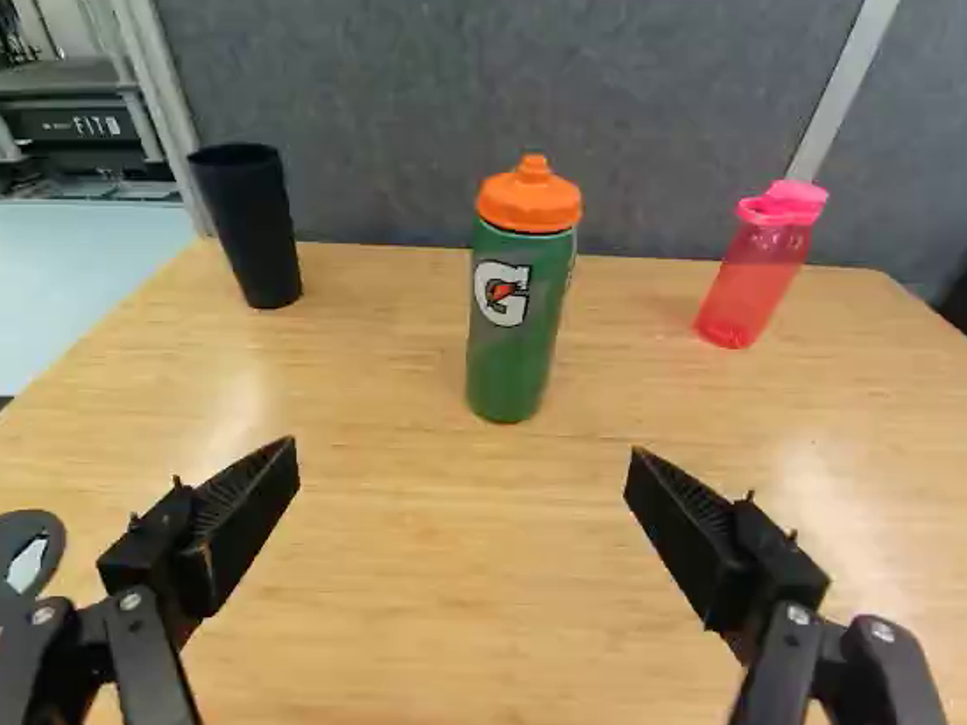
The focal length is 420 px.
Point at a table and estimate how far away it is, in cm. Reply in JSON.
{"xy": [426, 607], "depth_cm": 26.0}
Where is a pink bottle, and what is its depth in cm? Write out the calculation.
Position in the image: (759, 267)
Opposite edges: (727, 348), (790, 181)
Span in pixels = sqrt((790 - 727)^2 + (348 - 181)^2) = 178 px
Actual span ≈ 17.3 cm
Distance = focal length * actual span / span in pixels = 420 * 17.3 / 178 = 40.8 cm
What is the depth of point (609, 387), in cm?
41.8
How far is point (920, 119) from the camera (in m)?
0.520
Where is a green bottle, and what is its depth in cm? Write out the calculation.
Position in the image: (517, 325)
Opposite edges: (509, 422), (533, 155)
Span in pixels = sqrt((533 - 509)^2 + (422 - 155)^2) = 268 px
Actual span ≈ 21.1 cm
Distance = focal length * actual span / span in pixels = 420 * 21.1 / 268 = 33.1 cm
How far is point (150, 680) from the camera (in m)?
0.085
